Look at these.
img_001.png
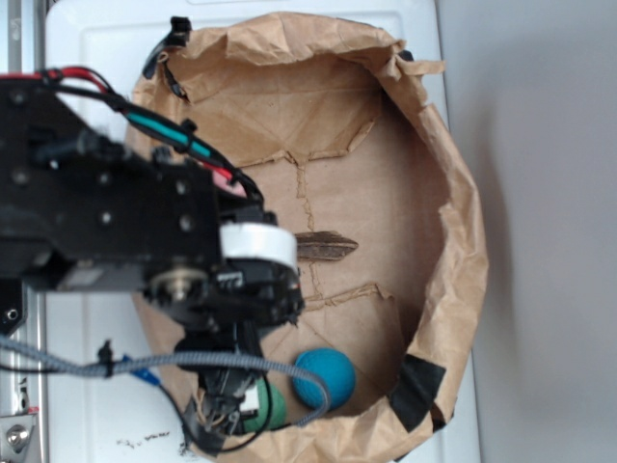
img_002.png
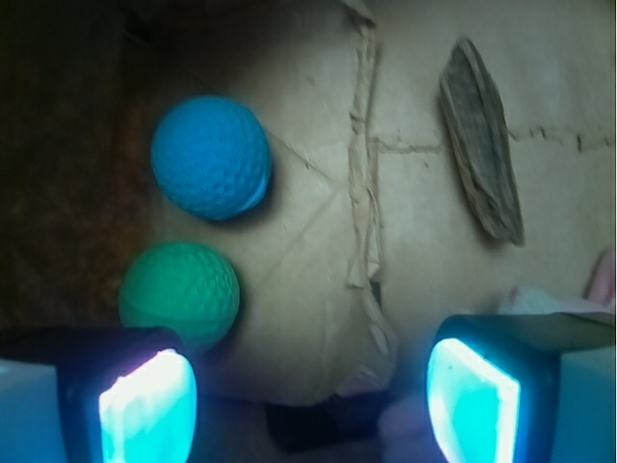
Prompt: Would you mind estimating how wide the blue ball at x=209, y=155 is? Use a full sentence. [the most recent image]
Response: The span of the blue ball at x=209, y=155 from edge to edge is 39 mm.

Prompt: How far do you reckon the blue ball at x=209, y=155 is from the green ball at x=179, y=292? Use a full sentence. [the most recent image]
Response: From the blue ball at x=209, y=155 to the green ball at x=179, y=292 it is 44 mm.

